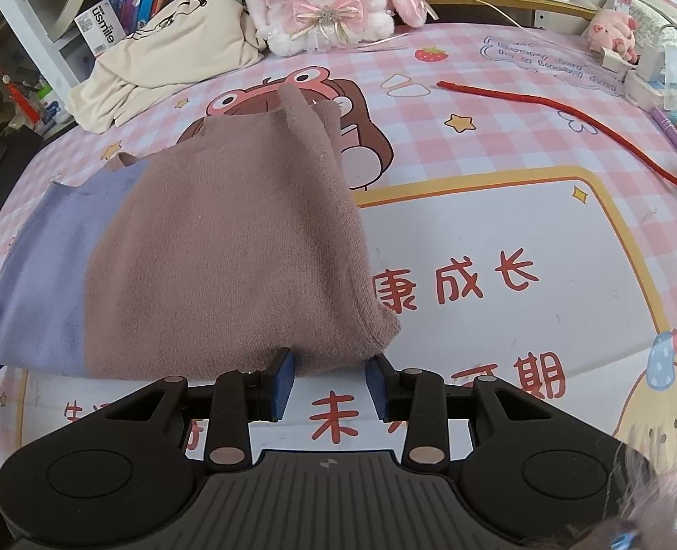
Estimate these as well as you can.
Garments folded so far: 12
- Order the point at pixel (229, 256) and the surface at (232, 527) by distance to the camera: which is closest? Answer in a sentence.
- Between the surface at (232, 527) and the point at pixel (229, 256), the nearer to the camera turns out to be the surface at (232, 527).
- Distance from camera to the surface at (574, 199): does it exceed 26 centimeters? True or false?
- false
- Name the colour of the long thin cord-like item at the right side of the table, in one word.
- Red
- The surface at (240, 321) vs the surface at (264, 25): is the first one nearer the camera? True or false?
- true
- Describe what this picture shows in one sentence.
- A black gripper is at a folded mauve and bluish-purple piece of fabric on a table with a pink checked cover printed with cartoons and red Chinese characters, with plush toys and other items behind it.
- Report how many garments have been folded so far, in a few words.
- 12 garments
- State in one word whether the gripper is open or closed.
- Open
